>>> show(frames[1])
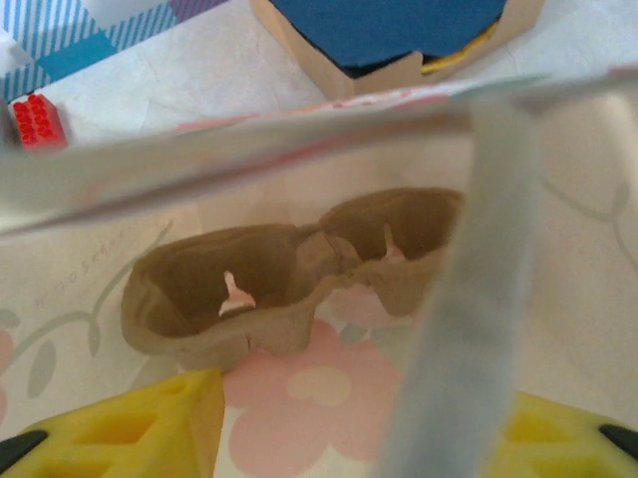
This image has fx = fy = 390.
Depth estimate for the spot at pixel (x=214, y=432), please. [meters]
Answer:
0.087
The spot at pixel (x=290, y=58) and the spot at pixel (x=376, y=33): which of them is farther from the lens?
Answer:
spot at pixel (x=290, y=58)
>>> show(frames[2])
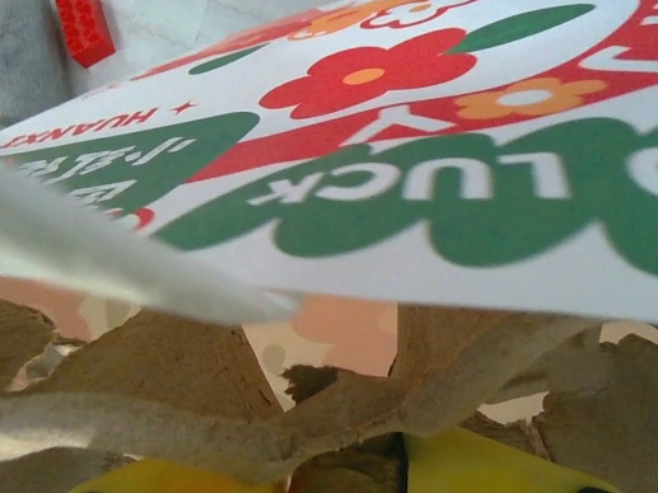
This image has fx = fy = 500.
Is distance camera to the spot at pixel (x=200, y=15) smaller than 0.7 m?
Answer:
Yes.
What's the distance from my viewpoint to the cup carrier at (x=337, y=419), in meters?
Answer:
0.069
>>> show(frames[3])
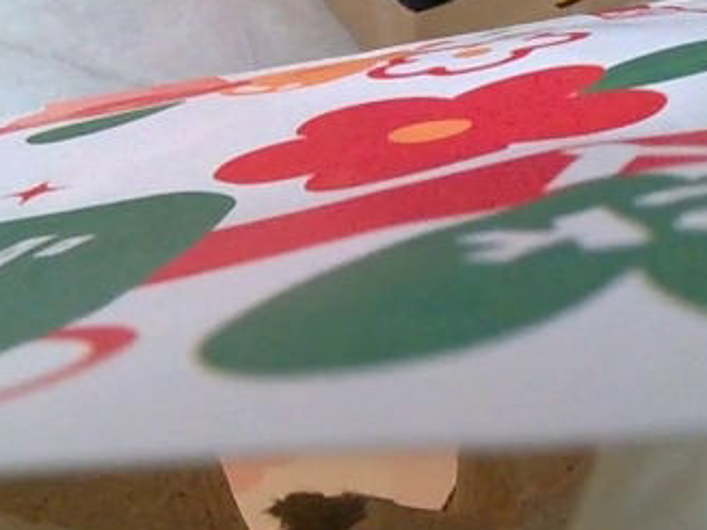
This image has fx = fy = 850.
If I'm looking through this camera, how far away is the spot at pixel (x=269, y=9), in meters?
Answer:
0.397
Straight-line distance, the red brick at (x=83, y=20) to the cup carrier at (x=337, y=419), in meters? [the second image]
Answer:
0.462
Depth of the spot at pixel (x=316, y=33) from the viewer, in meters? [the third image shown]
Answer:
0.387
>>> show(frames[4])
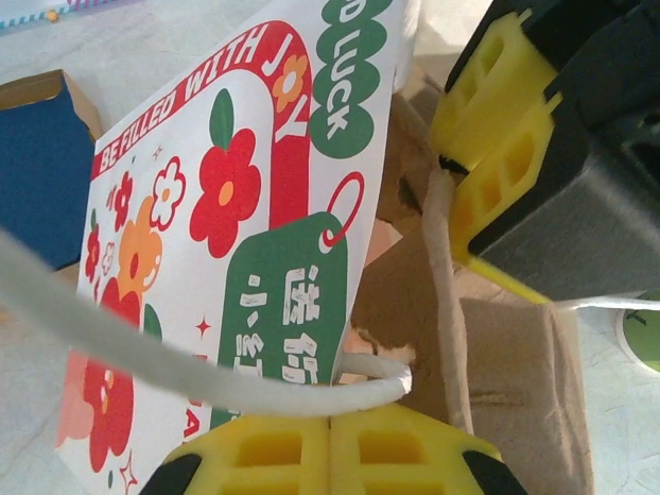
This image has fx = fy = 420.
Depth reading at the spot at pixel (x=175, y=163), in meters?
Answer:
0.170
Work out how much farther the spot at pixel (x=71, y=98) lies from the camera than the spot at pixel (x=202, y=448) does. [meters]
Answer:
0.325
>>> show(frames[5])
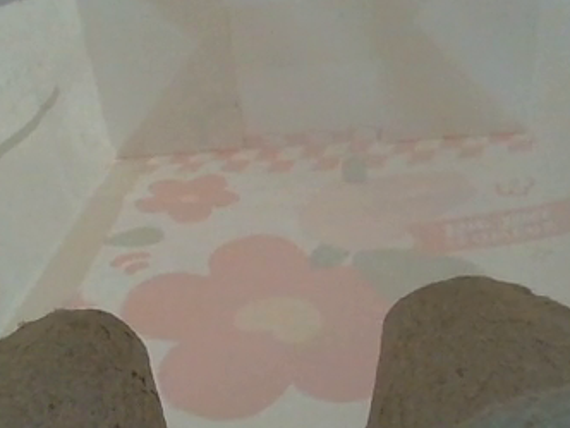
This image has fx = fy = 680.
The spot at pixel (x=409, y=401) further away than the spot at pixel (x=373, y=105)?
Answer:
No.
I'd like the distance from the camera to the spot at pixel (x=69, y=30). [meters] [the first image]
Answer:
0.455
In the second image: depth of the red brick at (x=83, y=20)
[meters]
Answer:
0.421
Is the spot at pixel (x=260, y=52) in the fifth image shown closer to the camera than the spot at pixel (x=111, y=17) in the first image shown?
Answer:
Yes.
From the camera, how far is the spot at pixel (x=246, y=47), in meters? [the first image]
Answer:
0.409
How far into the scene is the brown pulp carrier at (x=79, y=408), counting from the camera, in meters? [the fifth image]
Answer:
0.079
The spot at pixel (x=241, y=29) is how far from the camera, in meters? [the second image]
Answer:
0.402
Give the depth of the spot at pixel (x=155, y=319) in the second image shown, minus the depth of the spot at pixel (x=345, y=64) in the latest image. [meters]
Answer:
-0.271
